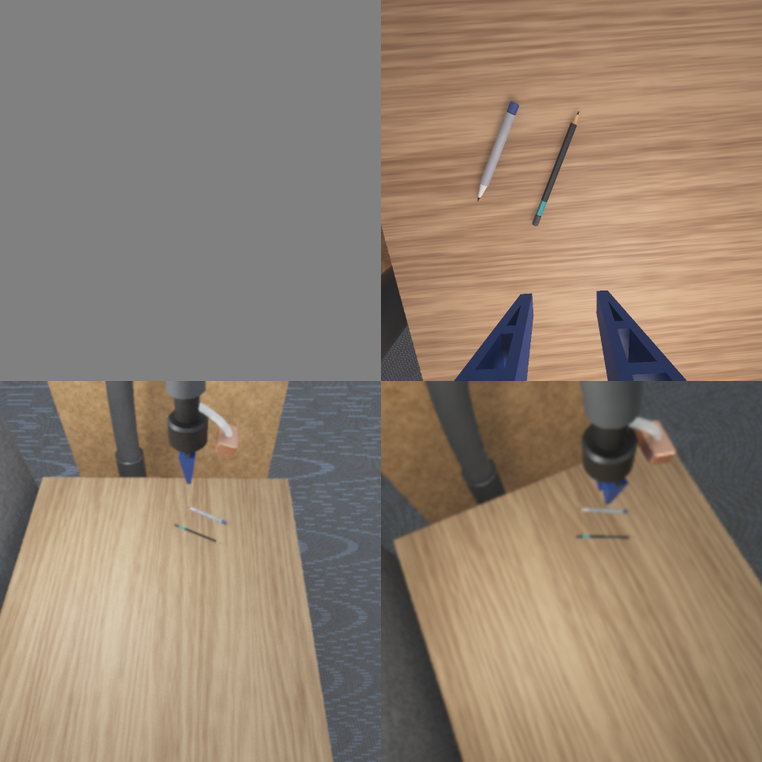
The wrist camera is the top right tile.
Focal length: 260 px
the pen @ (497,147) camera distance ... 0.287 meters
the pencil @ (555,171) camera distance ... 0.300 meters
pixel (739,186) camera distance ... 0.326 meters
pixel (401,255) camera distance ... 0.322 meters
